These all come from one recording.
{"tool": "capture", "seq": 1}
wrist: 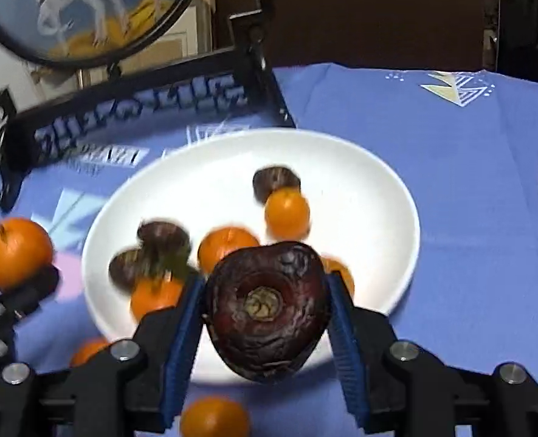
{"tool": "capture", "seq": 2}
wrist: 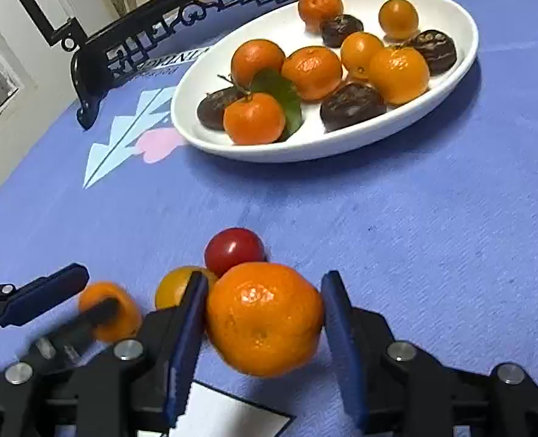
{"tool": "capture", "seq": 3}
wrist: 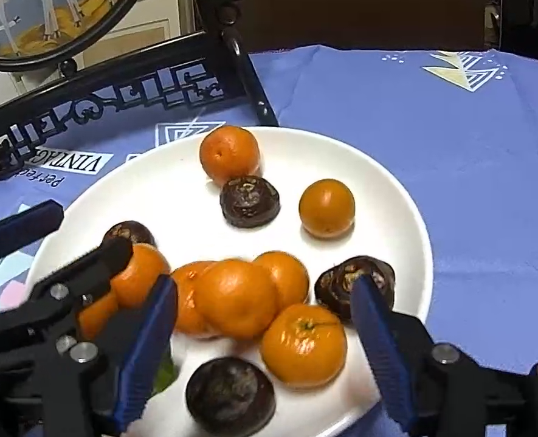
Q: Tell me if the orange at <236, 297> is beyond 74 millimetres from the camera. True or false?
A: true
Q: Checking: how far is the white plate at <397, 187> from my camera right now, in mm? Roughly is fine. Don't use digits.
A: two hundred twenty-four millimetres
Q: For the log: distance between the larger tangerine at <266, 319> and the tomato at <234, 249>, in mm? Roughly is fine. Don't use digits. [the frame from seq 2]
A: eighty-five millimetres
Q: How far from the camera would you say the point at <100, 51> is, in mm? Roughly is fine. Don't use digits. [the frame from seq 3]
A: one thousand one hundred forty-eight millimetres
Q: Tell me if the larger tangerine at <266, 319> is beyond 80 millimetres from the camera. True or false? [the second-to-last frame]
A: true
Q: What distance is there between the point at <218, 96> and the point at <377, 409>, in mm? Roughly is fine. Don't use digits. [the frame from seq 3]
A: three hundred forty-four millimetres
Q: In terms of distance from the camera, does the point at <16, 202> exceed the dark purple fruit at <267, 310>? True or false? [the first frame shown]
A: true
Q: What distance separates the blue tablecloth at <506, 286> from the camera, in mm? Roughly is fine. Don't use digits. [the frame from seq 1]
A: two hundred twenty-nine millimetres
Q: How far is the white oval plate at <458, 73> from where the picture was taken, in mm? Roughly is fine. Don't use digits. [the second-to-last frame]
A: one hundred eighty-five millimetres
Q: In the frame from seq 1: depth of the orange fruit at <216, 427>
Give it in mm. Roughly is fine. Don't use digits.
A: one hundred sixty-eight millimetres
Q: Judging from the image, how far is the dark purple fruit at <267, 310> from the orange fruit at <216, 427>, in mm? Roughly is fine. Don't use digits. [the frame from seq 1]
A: one hundred two millimetres
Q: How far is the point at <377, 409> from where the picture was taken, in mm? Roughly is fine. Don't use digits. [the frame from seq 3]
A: one hundred sixty-five millimetres
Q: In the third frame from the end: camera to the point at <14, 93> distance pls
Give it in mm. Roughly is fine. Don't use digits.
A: one thousand one hundred twenty-two millimetres
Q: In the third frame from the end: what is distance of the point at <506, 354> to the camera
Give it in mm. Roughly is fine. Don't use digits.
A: one hundred ninety-three millimetres
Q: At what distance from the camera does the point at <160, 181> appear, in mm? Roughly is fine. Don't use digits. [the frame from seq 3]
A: two hundred ninety-eight millimetres
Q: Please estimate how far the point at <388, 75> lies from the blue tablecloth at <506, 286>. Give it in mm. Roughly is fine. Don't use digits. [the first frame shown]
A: three hundred sixty-seven millimetres
